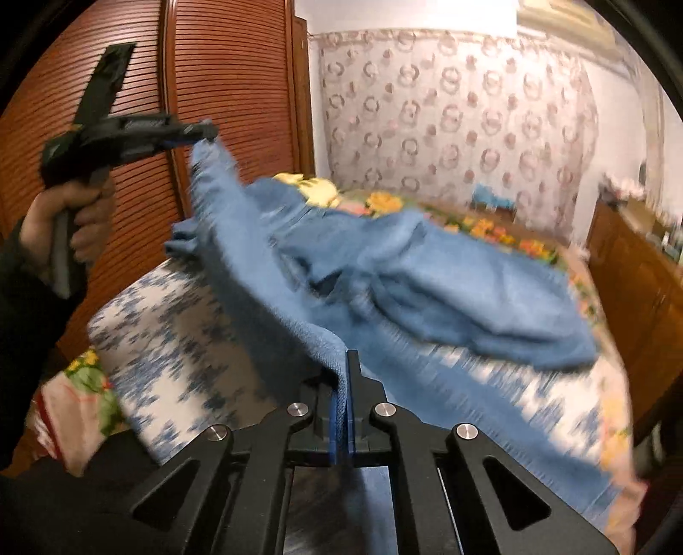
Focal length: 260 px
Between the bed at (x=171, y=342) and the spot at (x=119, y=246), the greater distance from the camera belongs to the spot at (x=119, y=246).
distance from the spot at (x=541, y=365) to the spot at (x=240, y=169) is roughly 1188mm
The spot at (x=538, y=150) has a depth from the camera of 1285mm.
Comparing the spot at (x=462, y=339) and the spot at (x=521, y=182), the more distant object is the spot at (x=521, y=182).
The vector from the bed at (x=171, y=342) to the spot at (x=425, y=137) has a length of 2055mm.
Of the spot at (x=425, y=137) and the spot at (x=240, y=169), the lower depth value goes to the spot at (x=240, y=169).
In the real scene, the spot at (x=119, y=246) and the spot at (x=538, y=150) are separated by 2412mm, point to point.
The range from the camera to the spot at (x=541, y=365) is 220mm.
